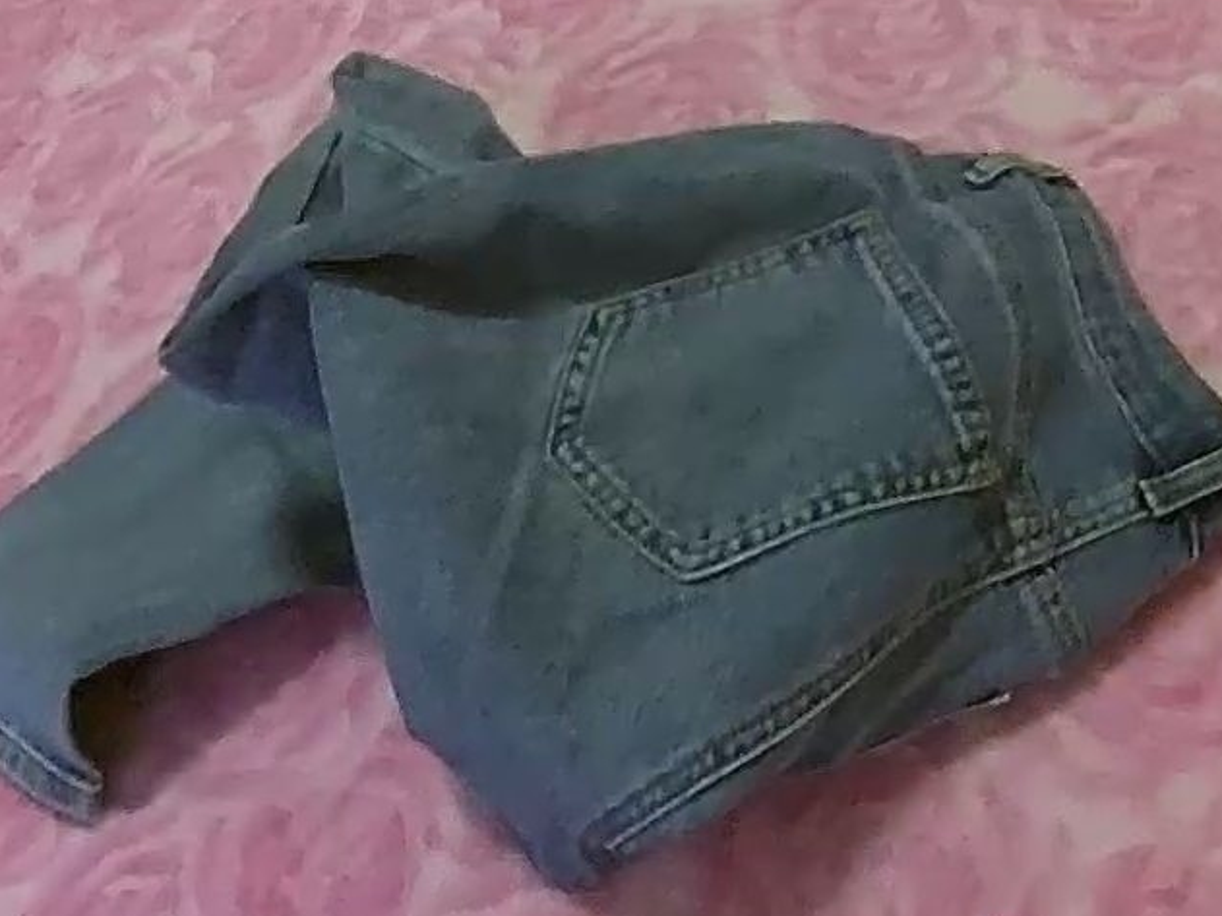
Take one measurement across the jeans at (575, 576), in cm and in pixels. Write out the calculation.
Real size ≈ 23.4 cm
Edges: (533, 862), (641, 142)
Size in the image = sqrt((641 - 533)^2 + (862 - 142)^2) = 728 px
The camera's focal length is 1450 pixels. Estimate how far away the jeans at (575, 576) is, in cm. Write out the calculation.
Depth = focal length * real size / size in the image = 1450 * 23.4 / 728 = 46.6 cm
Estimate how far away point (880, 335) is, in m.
0.433
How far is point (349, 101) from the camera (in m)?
0.519
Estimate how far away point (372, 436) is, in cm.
43.1
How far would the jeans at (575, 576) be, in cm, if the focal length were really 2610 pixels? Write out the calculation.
Depth = focal length * real size / size in the image = 2610 * 23.4 / 728 = 83.9 cm
